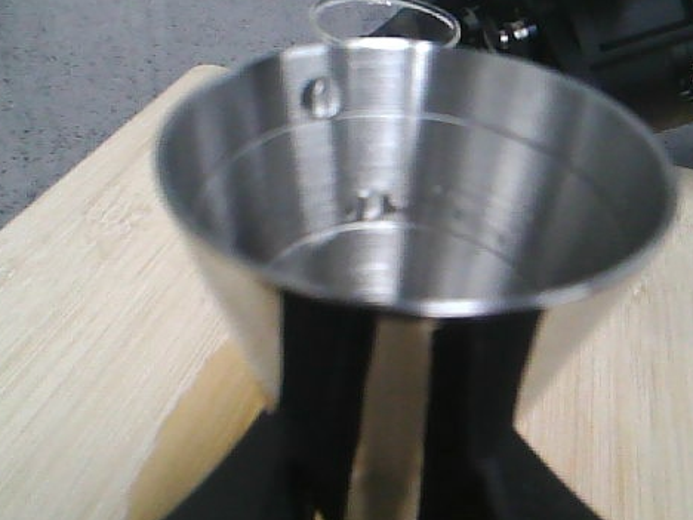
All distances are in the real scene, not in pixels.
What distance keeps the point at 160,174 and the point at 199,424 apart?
0.12 metres

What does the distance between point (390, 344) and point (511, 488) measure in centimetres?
3.7

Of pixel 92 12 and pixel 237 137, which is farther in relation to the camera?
pixel 92 12

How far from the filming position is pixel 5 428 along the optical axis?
0.584 feet

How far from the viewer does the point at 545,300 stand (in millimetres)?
53

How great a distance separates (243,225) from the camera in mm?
85

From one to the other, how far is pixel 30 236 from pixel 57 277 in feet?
0.07

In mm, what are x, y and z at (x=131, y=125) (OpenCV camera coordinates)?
(-84, -53, 288)

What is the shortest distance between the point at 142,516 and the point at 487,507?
3.9 cm

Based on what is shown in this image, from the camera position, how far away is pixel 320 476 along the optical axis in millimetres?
84

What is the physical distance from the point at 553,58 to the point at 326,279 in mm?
169

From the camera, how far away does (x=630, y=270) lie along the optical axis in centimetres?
6.2

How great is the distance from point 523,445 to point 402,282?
0.083 ft

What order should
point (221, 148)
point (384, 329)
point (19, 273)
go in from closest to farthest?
point (384, 329)
point (221, 148)
point (19, 273)

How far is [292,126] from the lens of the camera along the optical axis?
85 millimetres

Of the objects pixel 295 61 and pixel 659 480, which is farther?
pixel 659 480

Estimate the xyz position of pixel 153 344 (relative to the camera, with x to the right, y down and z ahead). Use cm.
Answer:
(-5.2, 2.2, 20.1)

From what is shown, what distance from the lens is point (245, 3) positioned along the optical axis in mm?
439

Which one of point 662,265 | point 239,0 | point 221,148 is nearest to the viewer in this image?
point 221,148

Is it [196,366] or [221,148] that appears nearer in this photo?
[221,148]

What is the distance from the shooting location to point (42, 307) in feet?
0.68

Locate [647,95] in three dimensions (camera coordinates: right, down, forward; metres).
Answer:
(0.096, -0.052, 0.227)

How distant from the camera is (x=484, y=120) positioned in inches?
3.44
